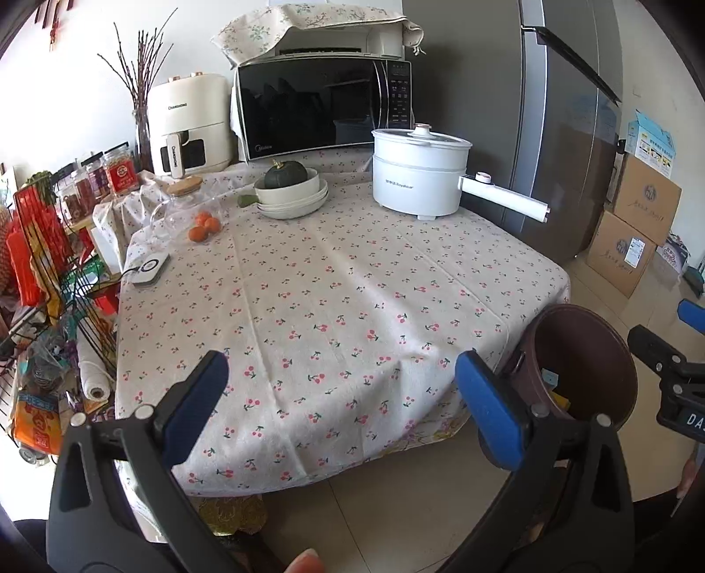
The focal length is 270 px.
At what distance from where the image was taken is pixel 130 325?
33.4cm

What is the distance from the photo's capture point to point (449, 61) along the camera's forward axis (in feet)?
1.94

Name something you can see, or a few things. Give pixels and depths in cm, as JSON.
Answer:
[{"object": "cloth", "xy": [334, 282], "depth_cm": 41.6}]

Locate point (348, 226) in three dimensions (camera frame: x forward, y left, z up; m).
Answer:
(0.545, -0.015, 0.104)

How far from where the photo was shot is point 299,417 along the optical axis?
0.779 feet

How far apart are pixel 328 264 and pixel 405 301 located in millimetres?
155

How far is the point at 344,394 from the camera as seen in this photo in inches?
10.04

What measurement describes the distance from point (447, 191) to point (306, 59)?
0.45 metres

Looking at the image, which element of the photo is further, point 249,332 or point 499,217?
point 499,217

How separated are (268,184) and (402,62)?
484mm

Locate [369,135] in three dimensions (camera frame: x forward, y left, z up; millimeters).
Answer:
(658, -77, 382)

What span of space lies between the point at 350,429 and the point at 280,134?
2.031 ft

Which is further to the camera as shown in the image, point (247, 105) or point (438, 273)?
point (247, 105)

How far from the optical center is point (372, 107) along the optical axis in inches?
23.84

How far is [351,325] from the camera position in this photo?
1.134 feet

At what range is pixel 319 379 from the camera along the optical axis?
0.28 m

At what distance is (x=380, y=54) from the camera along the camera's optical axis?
52.2 centimetres

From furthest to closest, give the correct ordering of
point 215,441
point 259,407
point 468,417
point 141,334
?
point 468,417, point 141,334, point 259,407, point 215,441
